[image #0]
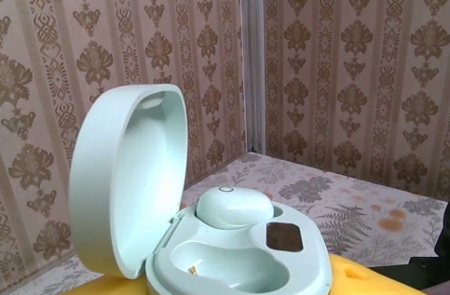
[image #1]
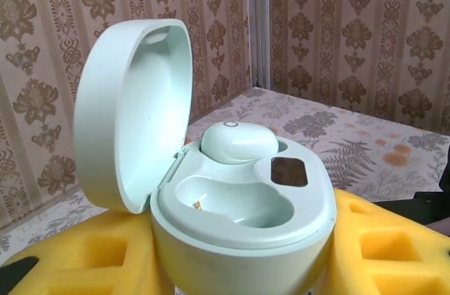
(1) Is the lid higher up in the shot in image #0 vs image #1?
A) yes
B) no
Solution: B
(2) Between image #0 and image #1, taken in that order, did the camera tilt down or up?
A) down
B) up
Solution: A
